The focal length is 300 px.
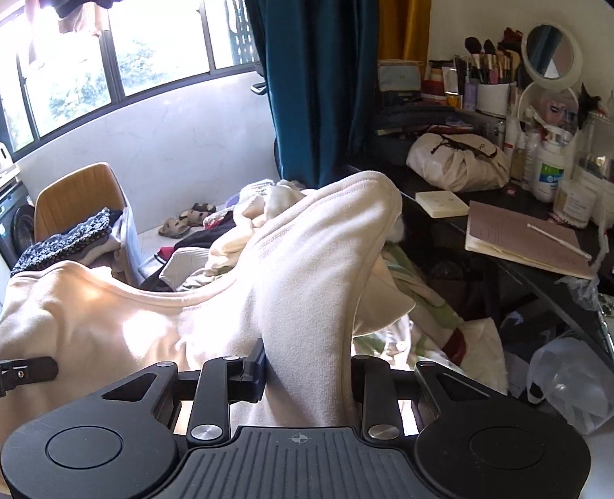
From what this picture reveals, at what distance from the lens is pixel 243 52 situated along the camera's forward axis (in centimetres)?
192.6

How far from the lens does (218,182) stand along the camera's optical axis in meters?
2.224

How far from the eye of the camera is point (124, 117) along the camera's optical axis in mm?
1681

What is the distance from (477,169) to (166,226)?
2.051m

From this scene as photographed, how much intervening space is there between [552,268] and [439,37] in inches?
32.64

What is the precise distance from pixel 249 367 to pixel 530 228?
0.508 meters

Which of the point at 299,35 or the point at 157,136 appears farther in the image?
the point at 157,136

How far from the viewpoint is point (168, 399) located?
0.068 m

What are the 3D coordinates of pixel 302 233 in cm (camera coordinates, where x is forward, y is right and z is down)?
(14.6, -0.2, -0.8)

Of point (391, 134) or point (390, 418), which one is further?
point (391, 134)

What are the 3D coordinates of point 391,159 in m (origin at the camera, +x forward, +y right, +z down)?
(0.743, 0.221, -0.236)

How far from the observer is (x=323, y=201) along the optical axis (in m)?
0.159

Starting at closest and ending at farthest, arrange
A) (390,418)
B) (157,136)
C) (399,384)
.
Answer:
(390,418), (399,384), (157,136)

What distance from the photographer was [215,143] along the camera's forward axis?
207.1cm

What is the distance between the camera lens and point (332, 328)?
0.324 ft

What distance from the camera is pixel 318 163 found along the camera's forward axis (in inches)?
34.08

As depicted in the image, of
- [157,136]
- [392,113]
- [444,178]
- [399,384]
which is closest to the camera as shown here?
[399,384]

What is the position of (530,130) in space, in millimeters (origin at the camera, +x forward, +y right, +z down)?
(565, 563, -312)

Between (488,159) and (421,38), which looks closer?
(488,159)

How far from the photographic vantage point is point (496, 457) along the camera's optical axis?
40mm

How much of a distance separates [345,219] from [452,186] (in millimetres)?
537

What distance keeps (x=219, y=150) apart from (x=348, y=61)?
1.620 m

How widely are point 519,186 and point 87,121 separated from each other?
8.046 ft
